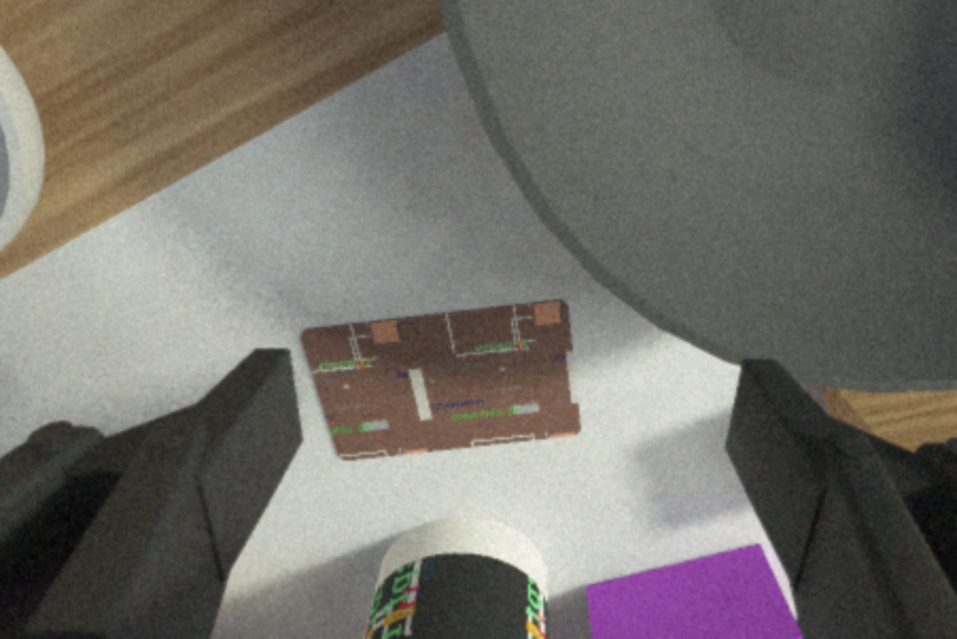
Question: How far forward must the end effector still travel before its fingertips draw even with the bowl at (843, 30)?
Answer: approx. 6.8 cm

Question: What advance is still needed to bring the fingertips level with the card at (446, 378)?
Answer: approx. 7.1 cm

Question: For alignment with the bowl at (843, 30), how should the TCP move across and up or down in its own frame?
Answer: 8.4 cm right / 6.3 cm up

